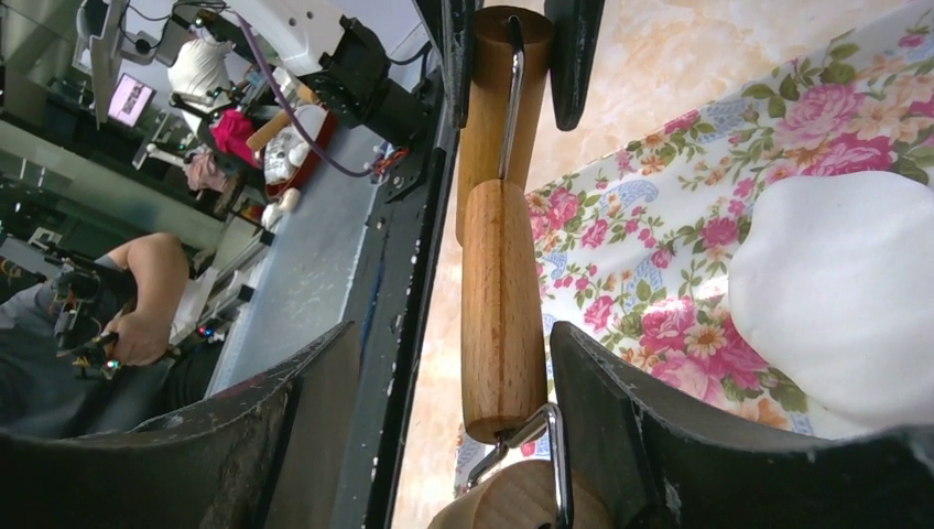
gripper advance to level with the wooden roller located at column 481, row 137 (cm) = 6.3
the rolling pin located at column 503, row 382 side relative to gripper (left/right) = right
